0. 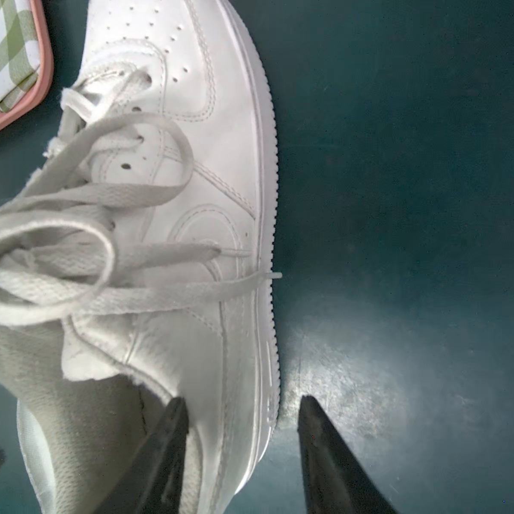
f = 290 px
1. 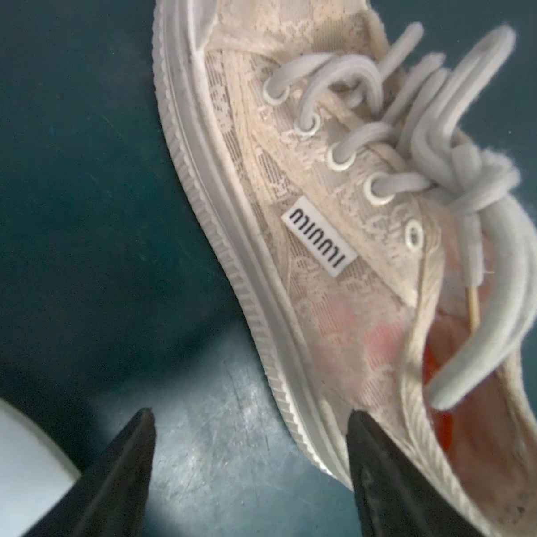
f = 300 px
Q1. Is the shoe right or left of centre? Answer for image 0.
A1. Left.

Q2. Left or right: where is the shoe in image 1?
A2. Right.

